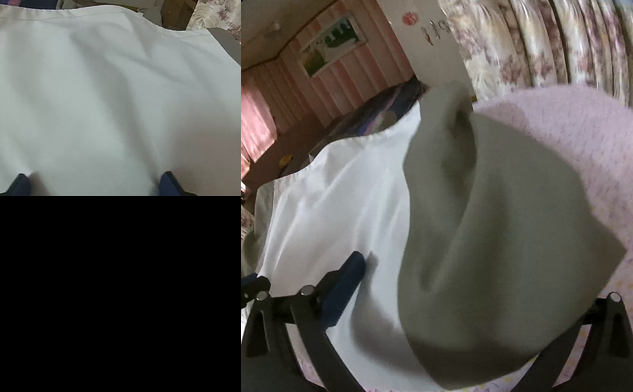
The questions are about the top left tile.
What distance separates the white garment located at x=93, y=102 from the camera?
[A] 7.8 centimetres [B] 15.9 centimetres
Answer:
B
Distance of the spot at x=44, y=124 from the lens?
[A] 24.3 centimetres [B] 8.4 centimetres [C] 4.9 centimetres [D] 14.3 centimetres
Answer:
D
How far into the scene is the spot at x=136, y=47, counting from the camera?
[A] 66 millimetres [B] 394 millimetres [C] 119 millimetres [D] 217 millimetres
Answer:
D
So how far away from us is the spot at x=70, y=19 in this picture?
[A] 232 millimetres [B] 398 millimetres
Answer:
A
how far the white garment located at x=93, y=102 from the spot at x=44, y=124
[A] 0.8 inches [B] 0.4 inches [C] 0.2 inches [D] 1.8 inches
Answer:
D
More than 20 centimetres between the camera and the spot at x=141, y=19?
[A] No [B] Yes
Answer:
B
